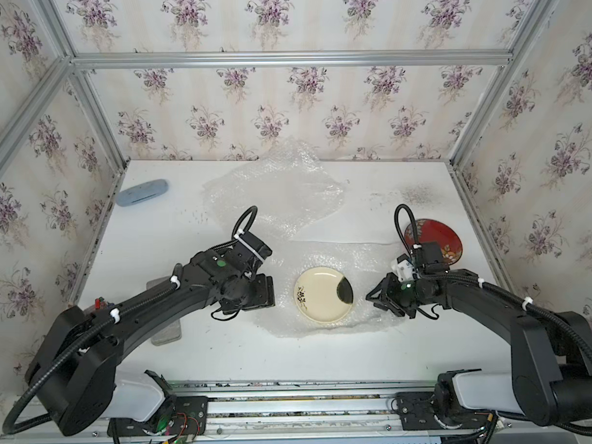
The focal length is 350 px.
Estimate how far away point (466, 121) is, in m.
1.161
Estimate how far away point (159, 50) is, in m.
0.958
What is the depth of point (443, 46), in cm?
97.2
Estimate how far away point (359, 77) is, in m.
1.047
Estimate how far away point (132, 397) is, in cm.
55.5
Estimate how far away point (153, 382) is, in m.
0.652
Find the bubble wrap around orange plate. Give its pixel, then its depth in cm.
(287, 183), 114.5 cm
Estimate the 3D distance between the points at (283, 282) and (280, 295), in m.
0.035
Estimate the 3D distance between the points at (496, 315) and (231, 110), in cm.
87.5
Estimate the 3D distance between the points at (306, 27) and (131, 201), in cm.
71.7
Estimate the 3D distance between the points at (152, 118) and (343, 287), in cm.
78.0
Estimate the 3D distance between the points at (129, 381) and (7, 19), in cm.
77.5
